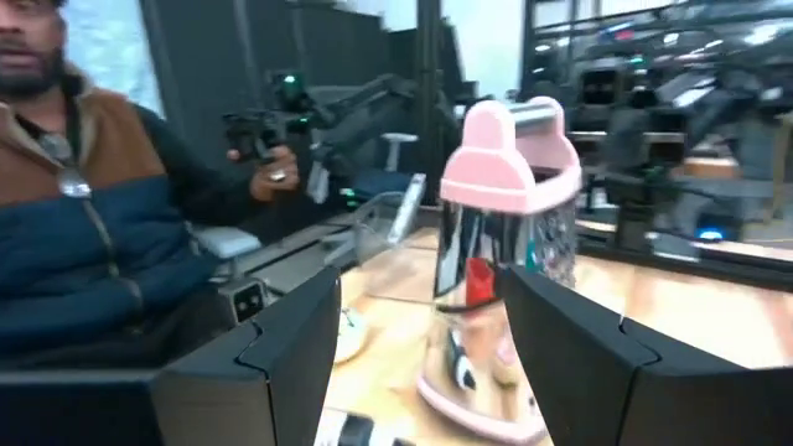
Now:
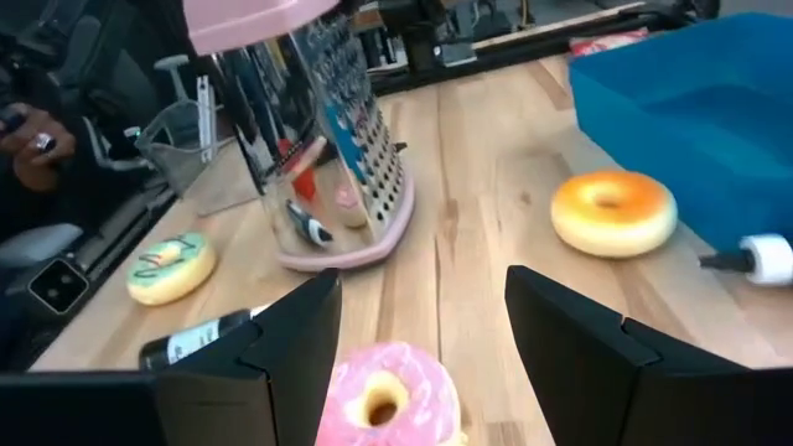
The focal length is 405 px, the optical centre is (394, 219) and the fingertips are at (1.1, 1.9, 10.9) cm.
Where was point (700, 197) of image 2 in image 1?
out of view
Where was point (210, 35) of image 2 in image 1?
[458, 188]
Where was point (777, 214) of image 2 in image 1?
out of view
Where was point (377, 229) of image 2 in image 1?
[523, 402]
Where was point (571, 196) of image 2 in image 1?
out of view
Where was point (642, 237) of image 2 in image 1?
out of view
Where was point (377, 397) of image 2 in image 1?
out of view
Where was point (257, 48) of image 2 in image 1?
[490, 212]
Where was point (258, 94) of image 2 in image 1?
[472, 231]
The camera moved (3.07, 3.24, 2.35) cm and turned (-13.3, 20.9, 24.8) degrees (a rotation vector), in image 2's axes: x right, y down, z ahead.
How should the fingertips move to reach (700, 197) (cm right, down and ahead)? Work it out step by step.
Match in image 1: out of view, so can't triangulate
Depth by eye ≈ 25.8 cm
Right of the camera ≈ 19.8 cm
Down from the camera ≈ -1.4 cm
From the fingertips = (right, down, depth) − fingertips = (19.8, -1.4, 25.8) − (1.1, 1.9, 10.9) = (18.7, -3.3, 14.9) cm
Is that point where the fingertips would close? no
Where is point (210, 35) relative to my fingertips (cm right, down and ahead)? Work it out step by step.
Match in image 1: (458, 188)
Lens distortion: small
With the camera's turn undone = (458, 188) rotated by (13.3, -20.9, -24.8) degrees = (270, 98)
Disparity in y = 98 − 35 = 63 px
Pixels from centre = 98 − 219 = -121 px
Depth = (focal length × move down − pixels from centre × move ahead) / disparity = (405 × 3.24 − (-121) × 2.35) / 63 = (1312.2 − (-284.35)) / 63 = 1596.55 / 63 = 25.3 cm
Right of the camera ≈ -11.6 cm
Down from the camera ≈ -11.6 cm
From the fingertips = (right, down, depth) − fingertips = (-11.6, -11.6, 25.3) − (1.1, 1.9, 10.9) = (-12.7, -13.5, 14.4) cm
Is that point where the fingertips would close? no
